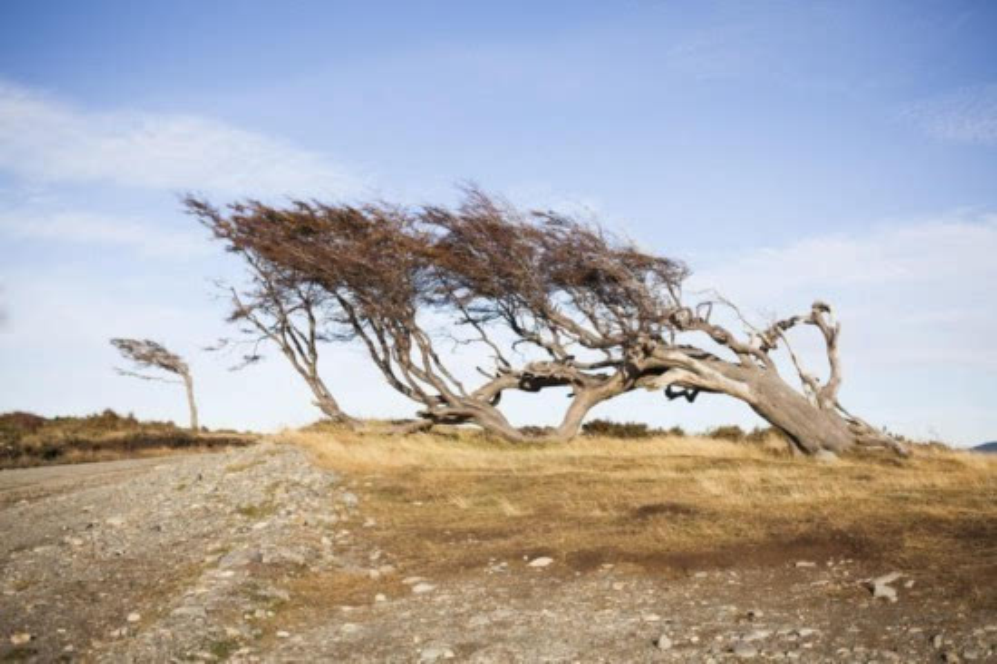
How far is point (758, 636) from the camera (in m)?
6.723
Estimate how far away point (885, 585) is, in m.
7.775
